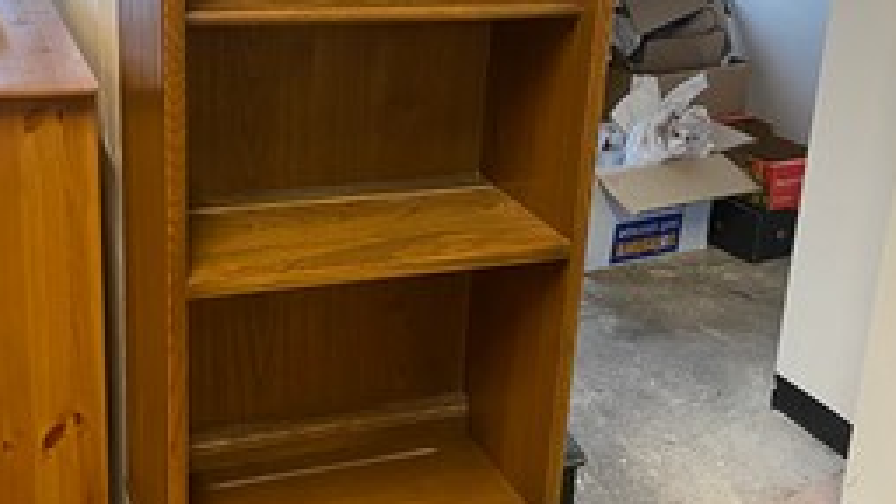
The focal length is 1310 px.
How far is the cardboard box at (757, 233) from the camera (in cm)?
466.4
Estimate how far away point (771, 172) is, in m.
4.625
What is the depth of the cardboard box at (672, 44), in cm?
464.5
